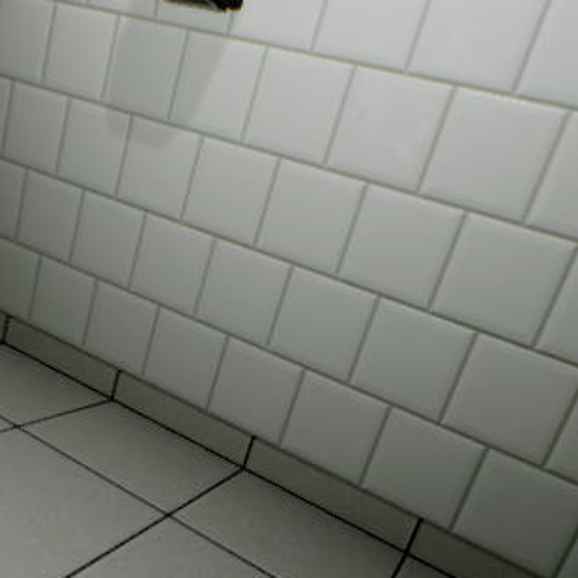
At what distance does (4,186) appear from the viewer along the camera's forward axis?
80.2 inches

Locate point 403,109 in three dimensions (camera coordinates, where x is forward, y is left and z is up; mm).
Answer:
(1514, -264, 409)

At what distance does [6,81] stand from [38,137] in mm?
225

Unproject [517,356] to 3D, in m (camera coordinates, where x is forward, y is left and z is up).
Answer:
(1.41, -0.52, -0.17)

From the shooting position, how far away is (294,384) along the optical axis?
163 centimetres

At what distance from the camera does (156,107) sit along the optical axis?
5.87 feet

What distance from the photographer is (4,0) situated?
6.59 ft

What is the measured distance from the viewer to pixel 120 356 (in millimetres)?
1862

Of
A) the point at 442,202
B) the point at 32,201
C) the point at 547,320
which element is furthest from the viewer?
the point at 32,201

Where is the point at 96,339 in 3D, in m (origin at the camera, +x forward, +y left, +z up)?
(1.90, 0.63, -0.17)

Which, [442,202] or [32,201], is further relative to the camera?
[32,201]

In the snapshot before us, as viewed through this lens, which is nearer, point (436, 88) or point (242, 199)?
point (436, 88)

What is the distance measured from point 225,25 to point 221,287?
0.69 metres

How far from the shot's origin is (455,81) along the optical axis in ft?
4.82

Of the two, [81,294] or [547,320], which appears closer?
[547,320]

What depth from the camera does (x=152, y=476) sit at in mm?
1474

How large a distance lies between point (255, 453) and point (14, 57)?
148 centimetres

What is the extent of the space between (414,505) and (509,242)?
2.25ft

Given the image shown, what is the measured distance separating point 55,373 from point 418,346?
3.89 feet

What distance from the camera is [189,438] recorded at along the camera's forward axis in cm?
174

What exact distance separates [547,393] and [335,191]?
0.70 m

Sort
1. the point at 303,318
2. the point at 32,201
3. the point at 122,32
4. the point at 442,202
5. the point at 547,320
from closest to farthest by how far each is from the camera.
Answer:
the point at 547,320
the point at 442,202
the point at 303,318
the point at 122,32
the point at 32,201

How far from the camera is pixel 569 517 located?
1.36m
